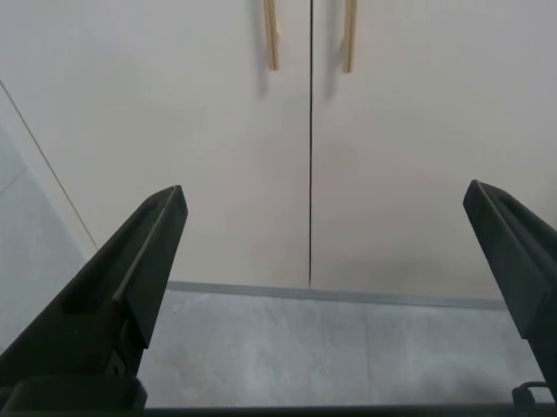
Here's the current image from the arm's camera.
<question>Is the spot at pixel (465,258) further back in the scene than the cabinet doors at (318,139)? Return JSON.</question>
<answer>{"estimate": true}</answer>
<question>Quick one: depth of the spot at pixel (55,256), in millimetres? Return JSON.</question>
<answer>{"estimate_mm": 624}</answer>
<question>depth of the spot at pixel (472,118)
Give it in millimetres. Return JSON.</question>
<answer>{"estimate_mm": 423}</answer>
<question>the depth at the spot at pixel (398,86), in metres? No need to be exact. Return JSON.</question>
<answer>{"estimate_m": 0.41}</answer>
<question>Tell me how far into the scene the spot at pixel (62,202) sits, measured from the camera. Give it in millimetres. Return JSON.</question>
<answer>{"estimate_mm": 599}</answer>
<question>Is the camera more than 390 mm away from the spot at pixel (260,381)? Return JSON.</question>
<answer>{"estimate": true}</answer>
